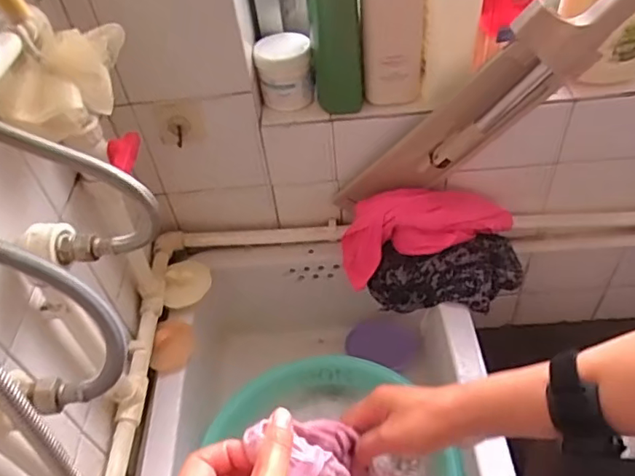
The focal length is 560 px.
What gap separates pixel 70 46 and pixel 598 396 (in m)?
0.489

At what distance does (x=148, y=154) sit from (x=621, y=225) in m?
0.682

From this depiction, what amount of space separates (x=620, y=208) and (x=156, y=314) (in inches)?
26.18

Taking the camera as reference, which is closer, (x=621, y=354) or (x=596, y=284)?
(x=621, y=354)

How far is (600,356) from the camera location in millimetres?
404

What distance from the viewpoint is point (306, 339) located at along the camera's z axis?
91.9cm

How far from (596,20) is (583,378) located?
361 millimetres

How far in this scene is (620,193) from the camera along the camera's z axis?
0.793 meters

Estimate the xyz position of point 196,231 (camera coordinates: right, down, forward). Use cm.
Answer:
(-18.0, -0.9, 83.6)

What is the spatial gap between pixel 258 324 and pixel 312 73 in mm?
408

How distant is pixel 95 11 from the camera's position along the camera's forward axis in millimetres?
596

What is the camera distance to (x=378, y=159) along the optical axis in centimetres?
73.8

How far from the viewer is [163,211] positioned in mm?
804

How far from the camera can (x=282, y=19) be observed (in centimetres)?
70.9

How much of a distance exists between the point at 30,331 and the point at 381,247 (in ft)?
1.422

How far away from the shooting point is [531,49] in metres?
0.594

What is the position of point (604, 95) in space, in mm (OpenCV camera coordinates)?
(352, -175, 688)

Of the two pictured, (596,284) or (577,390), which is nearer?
(577,390)

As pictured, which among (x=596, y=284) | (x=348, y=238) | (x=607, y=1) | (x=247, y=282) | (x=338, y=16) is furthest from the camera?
(x=596, y=284)

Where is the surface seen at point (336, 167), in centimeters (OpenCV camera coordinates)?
(2.5, -9.6, 75.9)

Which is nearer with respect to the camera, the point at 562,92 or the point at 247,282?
the point at 562,92

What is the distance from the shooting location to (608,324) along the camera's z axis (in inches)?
41.32

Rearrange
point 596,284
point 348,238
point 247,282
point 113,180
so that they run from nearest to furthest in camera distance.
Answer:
point 113,180 < point 348,238 < point 247,282 < point 596,284
